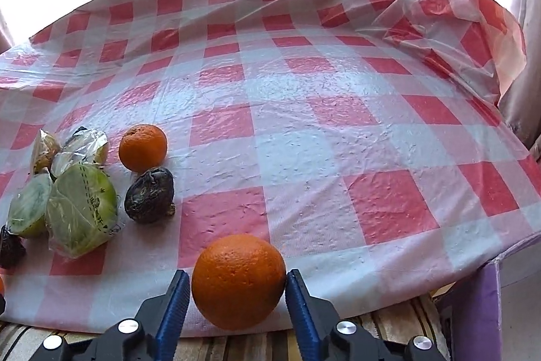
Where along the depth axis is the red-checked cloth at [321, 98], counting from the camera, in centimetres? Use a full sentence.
The distance between the lens and the red-checked cloth at [321, 98] is 23.1 cm.
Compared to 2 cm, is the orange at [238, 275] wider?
yep
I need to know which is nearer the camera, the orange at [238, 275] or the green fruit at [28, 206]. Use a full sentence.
Of the two, the orange at [238, 275] and the green fruit at [28, 206], the one nearest the camera is the orange.
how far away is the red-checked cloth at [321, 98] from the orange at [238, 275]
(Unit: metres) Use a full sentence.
Measured point to point, the orange at [238, 275] and the red-checked cloth at [321, 98] are 0.206 m apart.
